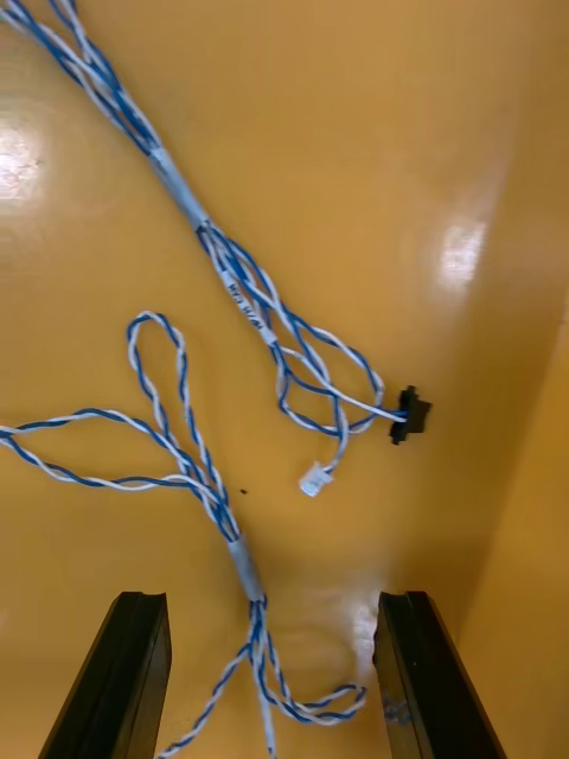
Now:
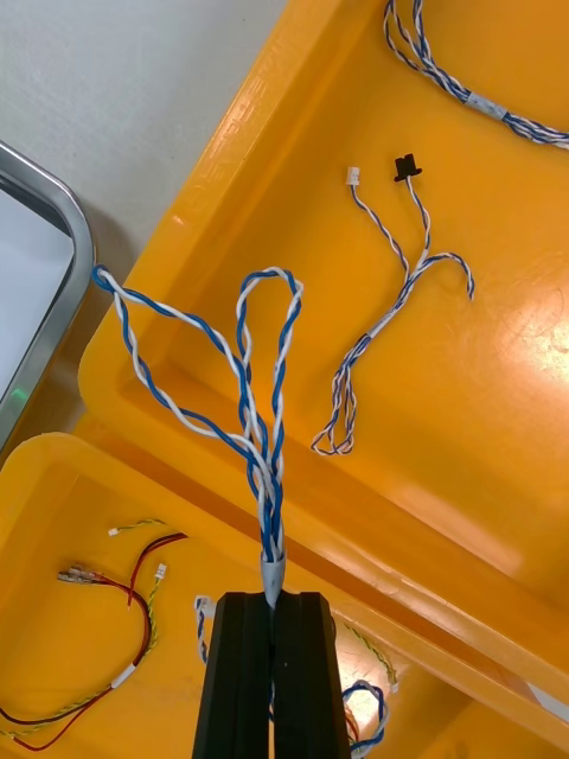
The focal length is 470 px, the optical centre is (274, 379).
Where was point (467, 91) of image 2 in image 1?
out of view
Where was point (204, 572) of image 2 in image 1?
out of view
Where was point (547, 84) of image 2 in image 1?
out of view
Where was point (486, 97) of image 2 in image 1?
out of view
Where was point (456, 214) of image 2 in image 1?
out of view
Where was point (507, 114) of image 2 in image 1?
out of view
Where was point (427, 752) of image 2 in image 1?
out of view
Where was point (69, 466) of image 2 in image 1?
out of view
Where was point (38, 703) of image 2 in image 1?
out of view
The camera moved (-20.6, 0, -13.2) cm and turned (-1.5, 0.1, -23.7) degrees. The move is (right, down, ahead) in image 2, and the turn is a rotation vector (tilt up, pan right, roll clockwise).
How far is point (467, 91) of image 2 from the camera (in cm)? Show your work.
Match in image 1: out of view, so can't triangulate
Depth by eye ≈ 21.9 cm
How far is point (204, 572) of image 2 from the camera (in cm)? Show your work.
Match in image 1: out of view, so can't triangulate
Depth by eye ≈ 29.3 cm
